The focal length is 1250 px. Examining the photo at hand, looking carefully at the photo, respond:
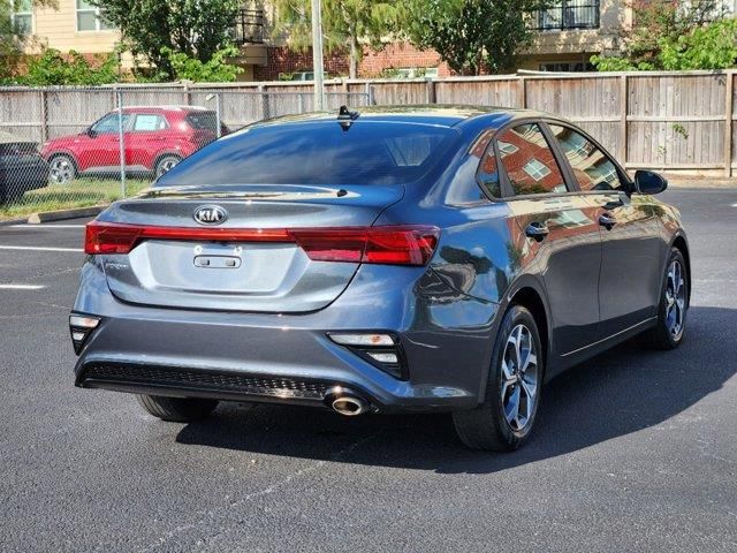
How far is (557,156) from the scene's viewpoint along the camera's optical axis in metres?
6.68

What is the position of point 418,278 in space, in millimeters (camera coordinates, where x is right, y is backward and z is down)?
(201, -5031, 7)

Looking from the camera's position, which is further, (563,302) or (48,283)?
(48,283)

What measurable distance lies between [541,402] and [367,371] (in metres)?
1.95

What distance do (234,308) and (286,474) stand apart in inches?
31.5

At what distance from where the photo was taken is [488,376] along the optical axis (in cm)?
537

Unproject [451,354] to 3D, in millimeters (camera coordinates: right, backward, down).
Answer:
(344, -5168, 321)

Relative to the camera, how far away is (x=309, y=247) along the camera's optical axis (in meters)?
5.04

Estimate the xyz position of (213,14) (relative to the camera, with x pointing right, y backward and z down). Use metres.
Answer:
(-4.69, -37.91, -7.93)

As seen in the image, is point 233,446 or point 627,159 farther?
point 627,159

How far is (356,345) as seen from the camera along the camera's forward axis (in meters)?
4.98

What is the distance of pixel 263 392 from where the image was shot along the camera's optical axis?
5.13 metres

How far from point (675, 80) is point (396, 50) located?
52.3ft

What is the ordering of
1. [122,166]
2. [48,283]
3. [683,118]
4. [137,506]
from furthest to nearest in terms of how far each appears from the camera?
1. [683,118]
2. [122,166]
3. [48,283]
4. [137,506]

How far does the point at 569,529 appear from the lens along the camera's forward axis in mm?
4633

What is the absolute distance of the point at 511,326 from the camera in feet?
18.3

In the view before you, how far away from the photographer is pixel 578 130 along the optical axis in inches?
280

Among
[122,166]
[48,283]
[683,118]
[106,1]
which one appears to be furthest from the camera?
[106,1]

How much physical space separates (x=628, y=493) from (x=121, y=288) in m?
2.28

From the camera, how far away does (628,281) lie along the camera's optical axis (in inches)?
282

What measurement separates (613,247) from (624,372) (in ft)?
3.08

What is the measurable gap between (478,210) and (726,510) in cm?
165

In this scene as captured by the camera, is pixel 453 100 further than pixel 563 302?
Yes
